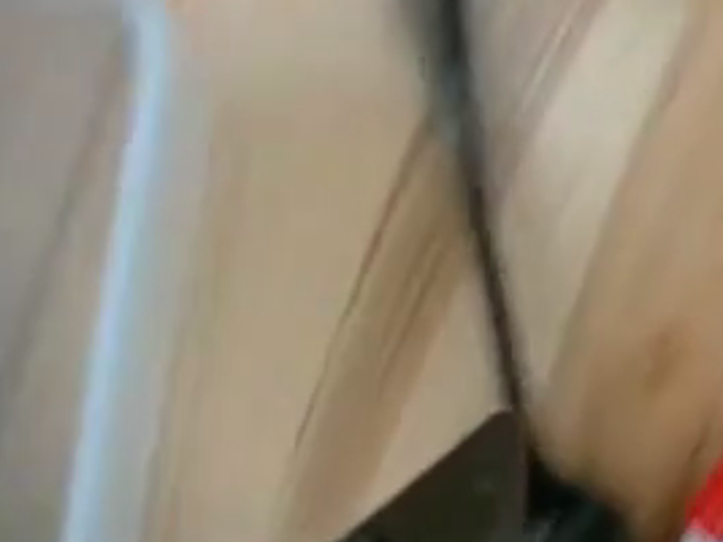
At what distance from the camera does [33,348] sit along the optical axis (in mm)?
184

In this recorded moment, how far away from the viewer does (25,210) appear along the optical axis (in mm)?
180

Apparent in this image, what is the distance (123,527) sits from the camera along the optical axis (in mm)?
189

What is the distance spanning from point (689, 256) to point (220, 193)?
0.096 m

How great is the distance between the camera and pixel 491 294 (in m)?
0.181

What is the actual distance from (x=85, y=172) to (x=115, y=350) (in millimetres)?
34

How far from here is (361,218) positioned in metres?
0.179

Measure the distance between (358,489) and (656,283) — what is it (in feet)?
0.251

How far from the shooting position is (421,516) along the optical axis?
7.7cm

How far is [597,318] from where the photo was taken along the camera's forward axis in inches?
7.14

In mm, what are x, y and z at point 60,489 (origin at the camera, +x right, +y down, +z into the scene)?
(-57, 43, 188)

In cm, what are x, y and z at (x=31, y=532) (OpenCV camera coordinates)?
(-6.3, 5.2, 18.9)

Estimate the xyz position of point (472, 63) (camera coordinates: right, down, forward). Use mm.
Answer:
(22, -41, 174)

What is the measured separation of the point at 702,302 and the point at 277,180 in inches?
3.62

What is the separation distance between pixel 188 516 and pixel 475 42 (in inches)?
4.39

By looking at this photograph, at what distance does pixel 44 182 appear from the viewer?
0.179m

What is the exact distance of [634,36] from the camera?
17.2 cm

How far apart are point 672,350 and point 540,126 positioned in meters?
0.057
